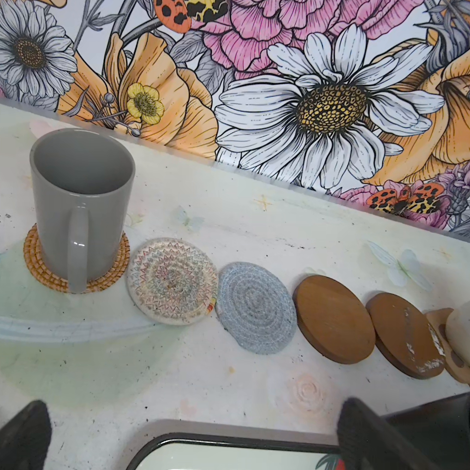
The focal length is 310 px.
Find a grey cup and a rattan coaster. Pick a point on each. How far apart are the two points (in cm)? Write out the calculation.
Grey cup: at (80, 163), depth: about 28.8 cm
Rattan coaster: at (43, 274), depth: about 30.7 cm
Offset in the image plane: about 10.7 cm
Depth offset = 30.7 - 28.8 = 1.9 cm
Straight-line distance = sqrt(offset in the image plane^2 + depth offset^2) = sqrt(10.7^2 + 1.9^2) = 10.9 cm
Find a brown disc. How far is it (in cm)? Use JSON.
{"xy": [332, 314], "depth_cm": 38.7}
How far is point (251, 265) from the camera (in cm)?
40.1
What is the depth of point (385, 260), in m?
0.51
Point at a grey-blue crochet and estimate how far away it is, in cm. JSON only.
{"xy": [255, 305], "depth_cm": 36.4}
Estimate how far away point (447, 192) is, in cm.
60.6
